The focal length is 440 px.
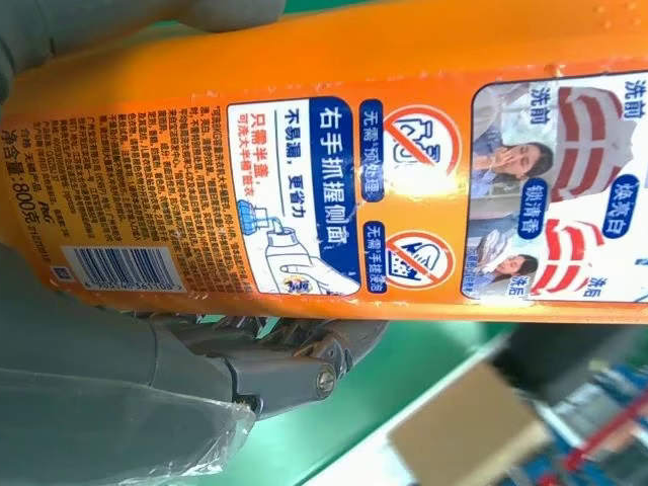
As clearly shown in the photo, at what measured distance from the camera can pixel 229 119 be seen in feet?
0.303

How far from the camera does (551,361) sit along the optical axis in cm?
72.9

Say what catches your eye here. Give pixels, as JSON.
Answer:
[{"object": "barcode", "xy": [124, 268]}]

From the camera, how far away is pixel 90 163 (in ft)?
0.329

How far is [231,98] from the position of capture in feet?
0.302

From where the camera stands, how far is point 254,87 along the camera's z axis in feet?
0.298

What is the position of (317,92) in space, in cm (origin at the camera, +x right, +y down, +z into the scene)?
(-0.2, -3.1, 8.9)

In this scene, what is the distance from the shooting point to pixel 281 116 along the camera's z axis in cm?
9.0

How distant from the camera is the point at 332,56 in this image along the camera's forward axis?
0.089 meters

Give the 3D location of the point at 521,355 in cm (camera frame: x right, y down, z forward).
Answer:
(33.0, 19.0, 75.3)

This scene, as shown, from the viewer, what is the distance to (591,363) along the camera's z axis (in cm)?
70.8
